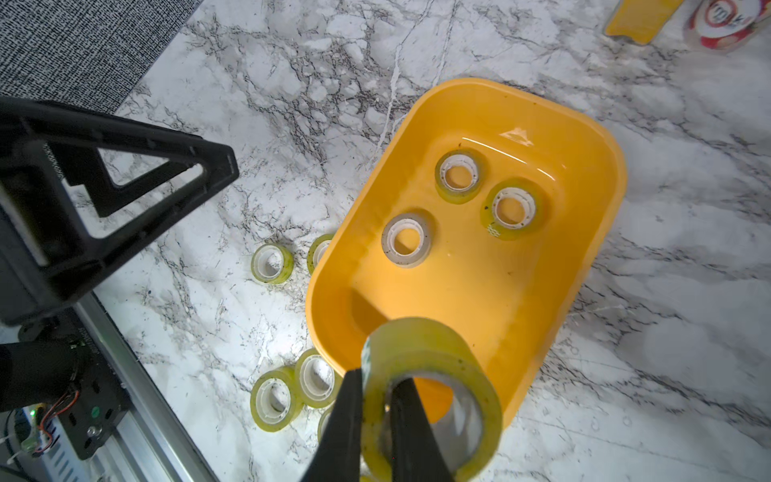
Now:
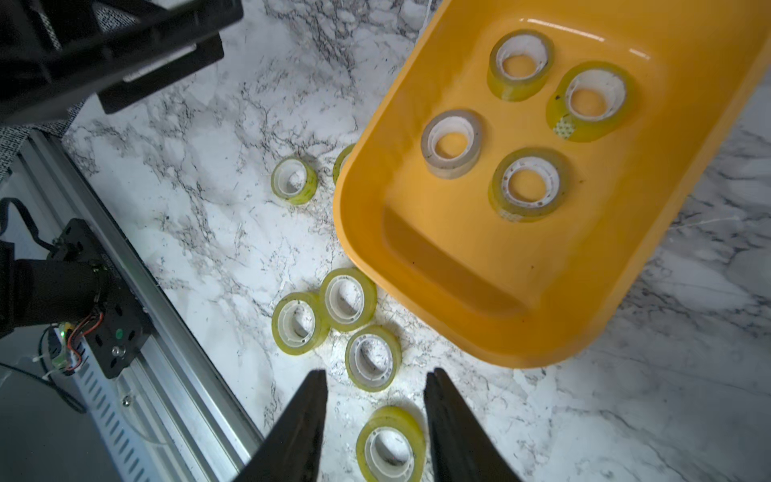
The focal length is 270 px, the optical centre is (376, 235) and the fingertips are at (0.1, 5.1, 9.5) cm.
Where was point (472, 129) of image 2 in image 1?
[422, 230]
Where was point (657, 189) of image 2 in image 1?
[561, 283]
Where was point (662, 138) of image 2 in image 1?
[563, 245]
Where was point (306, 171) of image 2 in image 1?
[283, 256]
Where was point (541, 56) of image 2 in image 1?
[474, 172]
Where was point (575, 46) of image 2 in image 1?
[502, 163]
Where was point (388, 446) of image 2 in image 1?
out of view
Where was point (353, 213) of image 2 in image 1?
[322, 307]
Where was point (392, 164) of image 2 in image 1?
[358, 255]
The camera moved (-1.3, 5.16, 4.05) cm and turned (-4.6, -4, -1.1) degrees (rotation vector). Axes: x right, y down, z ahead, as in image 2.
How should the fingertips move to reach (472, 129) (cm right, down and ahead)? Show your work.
In image 1: (422, 230)
Lens distortion: small, but non-square pixels can throw off triangulation
Depth ≈ 20.9 cm
Right of the camera ≈ 7.4 cm
Down from the camera ≈ -7.7 cm
Offset = (right, down, depth) - fingertips = (7.4, -7.7, 20.9) - (0.1, 5.1, 9.5) = (7.3, -12.8, 11.4) cm
If I closed now, would that point be between the fingertips? no
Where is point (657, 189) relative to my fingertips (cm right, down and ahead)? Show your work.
In image 1: (561, 283)
Lens distortion: small, but non-square pixels can throw off triangulation
Depth ≈ 14.6 cm
Right of the camera ≈ 15.3 cm
Down from the camera ≈ -2.3 cm
Offset = (right, down, depth) - fingertips = (15.3, -2.3, 14.6) - (0.1, 5.1, 9.5) = (15.2, -7.4, 5.1) cm
If I closed now, would that point be between the fingertips? no
